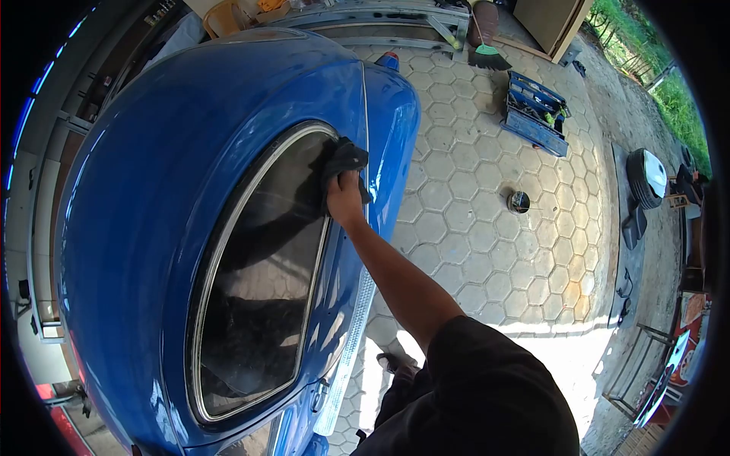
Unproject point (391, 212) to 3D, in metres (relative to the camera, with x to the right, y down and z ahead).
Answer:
(0.112, -0.095, 0.895)

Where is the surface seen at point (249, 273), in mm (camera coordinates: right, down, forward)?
(-1240, 392, 2318)

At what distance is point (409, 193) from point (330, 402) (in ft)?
4.58

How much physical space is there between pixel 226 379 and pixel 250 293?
229.9 centimetres

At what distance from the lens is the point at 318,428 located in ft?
3.80

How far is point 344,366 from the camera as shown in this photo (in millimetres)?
1174

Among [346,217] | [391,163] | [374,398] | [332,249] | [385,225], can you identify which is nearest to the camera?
[346,217]

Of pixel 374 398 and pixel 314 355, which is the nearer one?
pixel 314 355

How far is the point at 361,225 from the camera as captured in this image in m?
0.47

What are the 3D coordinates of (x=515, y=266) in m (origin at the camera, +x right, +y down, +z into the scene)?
(0.987, 0.189, 1.275)

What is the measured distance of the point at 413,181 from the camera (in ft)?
4.66

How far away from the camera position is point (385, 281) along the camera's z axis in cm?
43.8

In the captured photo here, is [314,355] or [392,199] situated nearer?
[314,355]

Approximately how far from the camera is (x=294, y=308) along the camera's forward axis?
1.612ft

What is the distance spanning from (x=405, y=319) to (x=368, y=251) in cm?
14.8

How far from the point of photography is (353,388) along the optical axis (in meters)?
1.37

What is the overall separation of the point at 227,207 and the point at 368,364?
4.696ft

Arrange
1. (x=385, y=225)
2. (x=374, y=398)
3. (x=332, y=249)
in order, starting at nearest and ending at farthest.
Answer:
(x=332, y=249) → (x=385, y=225) → (x=374, y=398)

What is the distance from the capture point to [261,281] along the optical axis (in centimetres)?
220.4

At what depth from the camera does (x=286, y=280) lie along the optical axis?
1955 millimetres

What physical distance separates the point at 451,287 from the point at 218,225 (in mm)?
1340

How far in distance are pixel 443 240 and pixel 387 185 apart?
2.402ft
